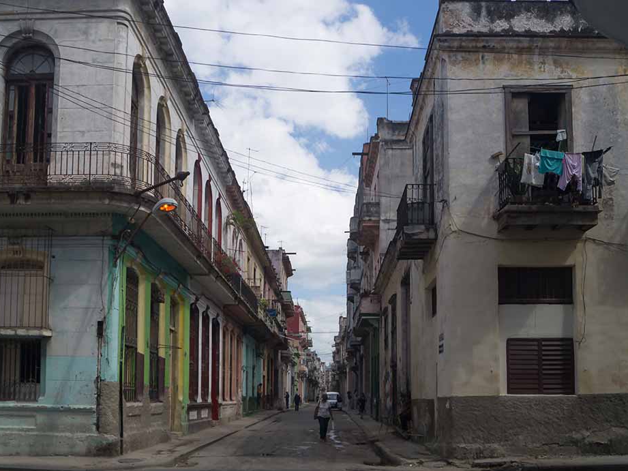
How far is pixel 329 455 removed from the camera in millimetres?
16716

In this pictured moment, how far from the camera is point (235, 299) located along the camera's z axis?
28525 mm

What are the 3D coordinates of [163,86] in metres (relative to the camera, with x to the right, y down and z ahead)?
(-3.52, -3.49, 19.10)

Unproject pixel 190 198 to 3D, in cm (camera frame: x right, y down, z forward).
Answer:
(-347, -103, 2297)

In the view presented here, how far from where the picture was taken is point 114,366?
15.0 metres

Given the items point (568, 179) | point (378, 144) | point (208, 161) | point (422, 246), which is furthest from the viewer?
point (378, 144)

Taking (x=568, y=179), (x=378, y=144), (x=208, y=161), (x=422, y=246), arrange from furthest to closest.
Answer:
(x=378, y=144) > (x=208, y=161) > (x=422, y=246) > (x=568, y=179)

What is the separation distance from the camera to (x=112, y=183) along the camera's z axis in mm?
14715

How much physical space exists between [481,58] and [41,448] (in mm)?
10690

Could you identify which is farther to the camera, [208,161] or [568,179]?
[208,161]

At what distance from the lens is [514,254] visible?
14.8 m

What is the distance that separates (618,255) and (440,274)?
3221mm

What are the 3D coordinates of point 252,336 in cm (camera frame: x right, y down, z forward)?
(-310, 510, 4130)

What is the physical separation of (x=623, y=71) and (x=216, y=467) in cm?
1035

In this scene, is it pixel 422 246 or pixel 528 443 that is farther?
pixel 422 246

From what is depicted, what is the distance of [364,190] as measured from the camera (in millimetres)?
38877

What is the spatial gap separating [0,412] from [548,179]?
1056cm

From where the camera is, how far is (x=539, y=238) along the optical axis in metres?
14.8

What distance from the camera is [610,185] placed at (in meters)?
14.8

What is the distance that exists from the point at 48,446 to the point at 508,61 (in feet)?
35.9

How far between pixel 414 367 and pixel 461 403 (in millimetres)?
6411

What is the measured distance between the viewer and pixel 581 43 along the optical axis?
15.2 metres
